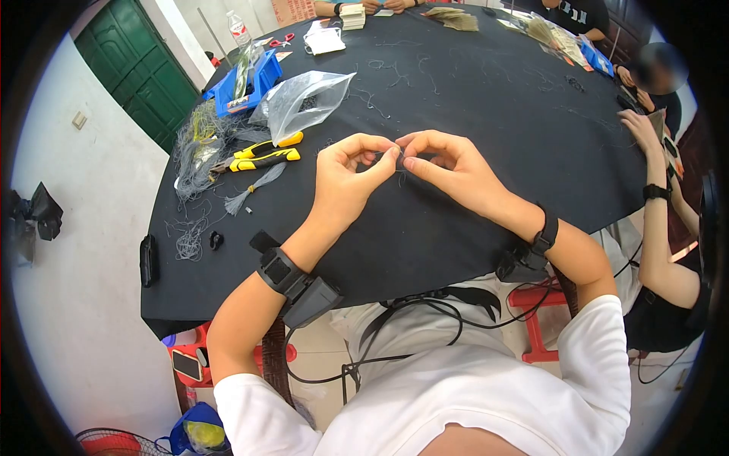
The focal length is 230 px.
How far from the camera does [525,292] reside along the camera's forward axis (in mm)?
812

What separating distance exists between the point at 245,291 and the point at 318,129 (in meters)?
0.289

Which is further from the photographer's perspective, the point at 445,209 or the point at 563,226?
the point at 445,209

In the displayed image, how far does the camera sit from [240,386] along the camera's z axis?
179mm

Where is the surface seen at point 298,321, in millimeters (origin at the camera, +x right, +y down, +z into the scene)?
(-70, 97, 226)

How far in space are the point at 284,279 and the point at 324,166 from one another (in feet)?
0.392

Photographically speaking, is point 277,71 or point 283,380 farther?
point 277,71

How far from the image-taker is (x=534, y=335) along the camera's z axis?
0.687 metres

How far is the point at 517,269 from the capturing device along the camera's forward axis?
201mm

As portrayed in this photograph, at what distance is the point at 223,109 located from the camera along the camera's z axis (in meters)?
0.406

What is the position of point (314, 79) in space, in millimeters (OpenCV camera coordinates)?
(-74, -225, 291)

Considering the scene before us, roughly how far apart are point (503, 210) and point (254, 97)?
0.488 meters

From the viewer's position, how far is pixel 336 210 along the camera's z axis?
218mm

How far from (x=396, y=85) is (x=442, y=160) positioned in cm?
23.3

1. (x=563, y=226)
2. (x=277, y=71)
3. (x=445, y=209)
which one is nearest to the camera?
(x=563, y=226)

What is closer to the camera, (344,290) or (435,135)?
(435,135)

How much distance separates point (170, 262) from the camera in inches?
12.44

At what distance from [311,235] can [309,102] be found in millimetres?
312

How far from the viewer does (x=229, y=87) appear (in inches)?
16.28

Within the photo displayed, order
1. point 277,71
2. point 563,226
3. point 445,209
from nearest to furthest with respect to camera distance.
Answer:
point 563,226, point 445,209, point 277,71

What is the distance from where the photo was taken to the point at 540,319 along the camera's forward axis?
776 mm

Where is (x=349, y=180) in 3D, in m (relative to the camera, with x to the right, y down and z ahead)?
(-0.014, -0.045, 0.214)

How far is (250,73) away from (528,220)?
0.566 metres
